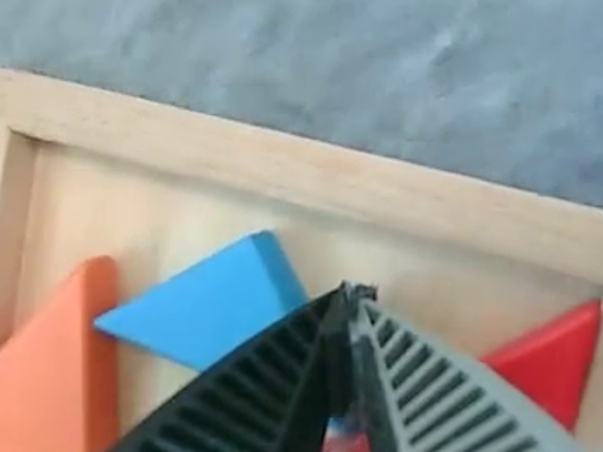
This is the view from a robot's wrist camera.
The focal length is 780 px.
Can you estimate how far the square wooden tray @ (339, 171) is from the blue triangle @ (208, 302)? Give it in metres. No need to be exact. approx. 0.04 m
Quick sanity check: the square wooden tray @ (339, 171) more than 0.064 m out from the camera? yes
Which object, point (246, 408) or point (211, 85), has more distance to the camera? point (211, 85)
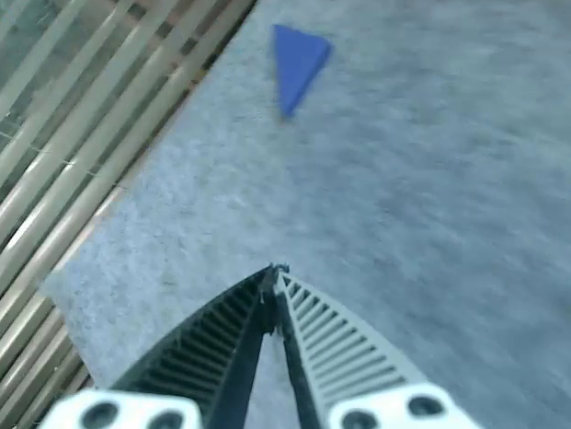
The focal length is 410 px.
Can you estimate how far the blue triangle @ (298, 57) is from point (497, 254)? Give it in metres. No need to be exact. approx. 0.17 m
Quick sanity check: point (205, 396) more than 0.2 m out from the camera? no
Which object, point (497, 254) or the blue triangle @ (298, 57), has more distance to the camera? the blue triangle @ (298, 57)
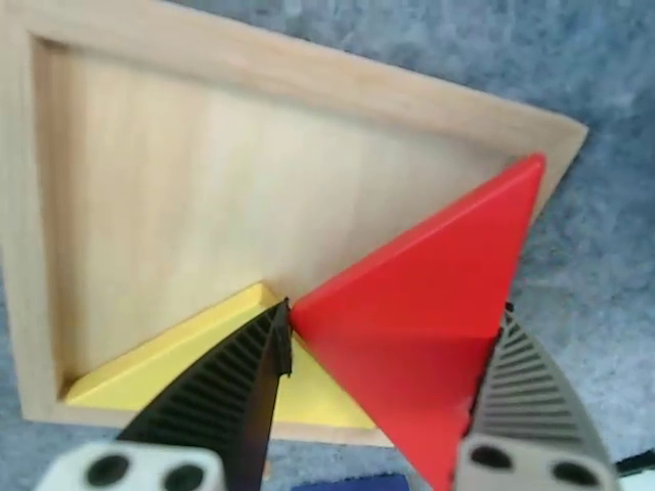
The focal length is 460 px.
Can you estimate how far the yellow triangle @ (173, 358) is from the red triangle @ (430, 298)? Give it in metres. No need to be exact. approx. 0.07 m
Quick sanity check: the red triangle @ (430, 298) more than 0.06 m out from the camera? yes
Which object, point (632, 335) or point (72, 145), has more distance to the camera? point (632, 335)
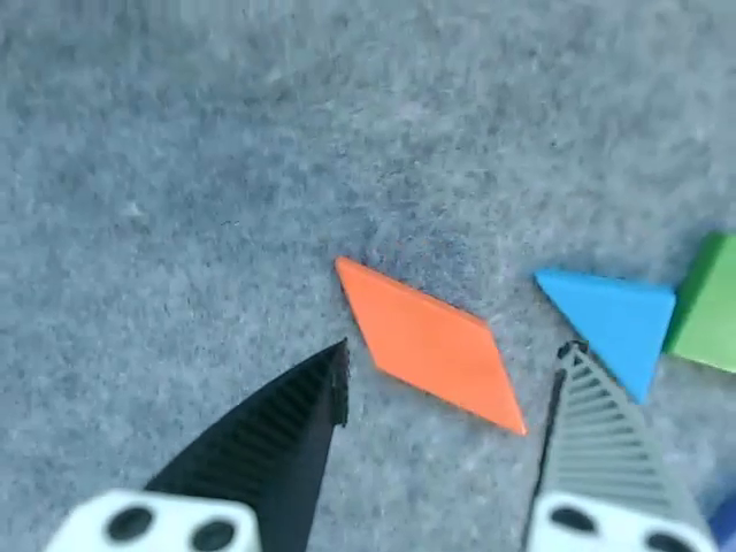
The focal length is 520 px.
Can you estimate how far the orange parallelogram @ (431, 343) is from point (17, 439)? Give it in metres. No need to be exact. approx. 0.16 m
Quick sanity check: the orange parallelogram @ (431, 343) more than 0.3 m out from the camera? no
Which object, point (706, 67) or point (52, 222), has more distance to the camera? point (52, 222)
